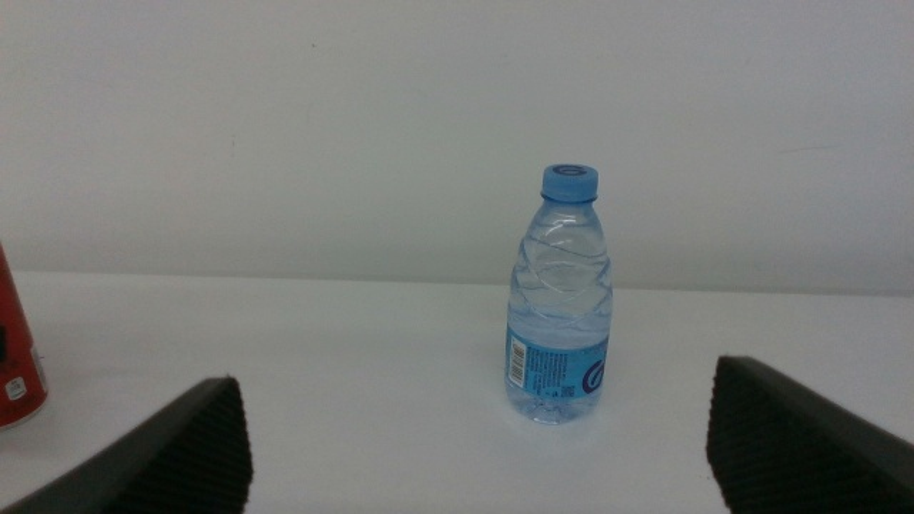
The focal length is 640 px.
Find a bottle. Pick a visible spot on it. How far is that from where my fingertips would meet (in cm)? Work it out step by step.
Where the fingertips would meet: pixel (486, 434), depth ≈ 11.9 cm
Bottle: pixel (560, 304), depth ≈ 37.0 cm
Forward = object depth - fingertip depth = 37.0 - 11.9 = 25.1 cm
Right of the fingertips ≈ 5.8 cm
Down from the fingertips ≈ -0.6 cm
Total distance = sqrt(forward^2 + right^2 + down^2) = sqrt(25.1^2 + 5.8^2 + (-0.6)^2) = 25.8 cm
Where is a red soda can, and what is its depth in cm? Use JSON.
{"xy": [23, 386], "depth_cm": 41.4}
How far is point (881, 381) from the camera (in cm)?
47.2
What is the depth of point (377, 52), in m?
0.58
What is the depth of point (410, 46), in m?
0.58
